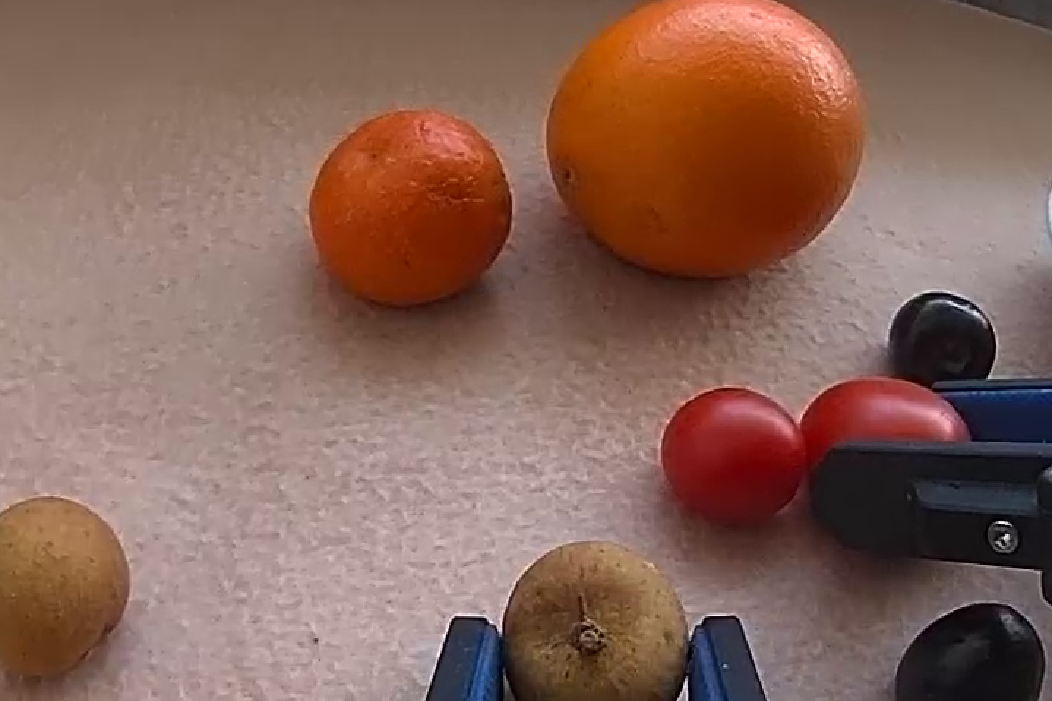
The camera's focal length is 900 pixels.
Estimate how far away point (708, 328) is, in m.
0.194
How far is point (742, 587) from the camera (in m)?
0.150
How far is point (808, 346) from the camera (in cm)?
19.6
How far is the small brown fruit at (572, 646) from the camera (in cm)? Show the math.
True size ≈ 2.4 cm
Edge pixels: (504, 646), (686, 646)
Apparent size = 686 - 504 = 182 px
Distance from the camera = focal length · true size / apparent size = 900 · 2.4 / 182 = 11.9 cm
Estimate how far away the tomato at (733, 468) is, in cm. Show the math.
True size ≈ 2.3 cm
Edge pixels: (733, 387), (733, 523)
Apparent size = 523 - 387 = 136 px
Distance from the camera = focal length · true size / apparent size = 900 · 2.3 / 136 = 15.2 cm
